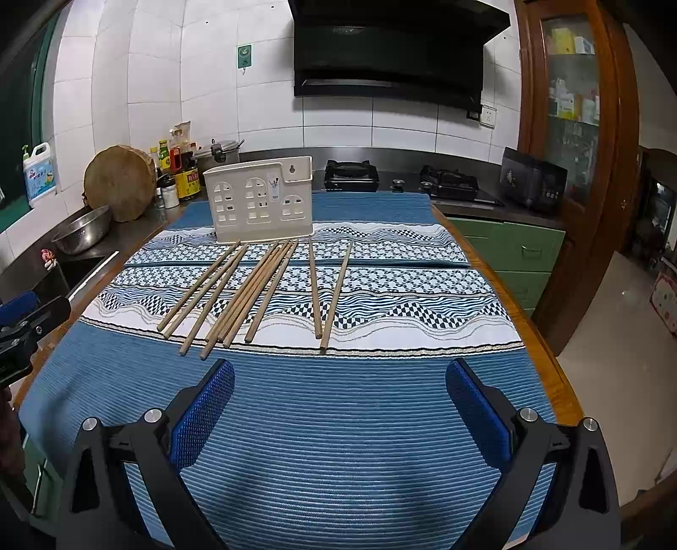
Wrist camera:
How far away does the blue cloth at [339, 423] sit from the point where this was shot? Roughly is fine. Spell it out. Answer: Eight inches.
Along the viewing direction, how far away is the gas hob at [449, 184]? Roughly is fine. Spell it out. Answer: Thirty-seven inches.
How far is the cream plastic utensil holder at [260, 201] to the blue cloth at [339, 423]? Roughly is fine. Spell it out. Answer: Fifteen inches.
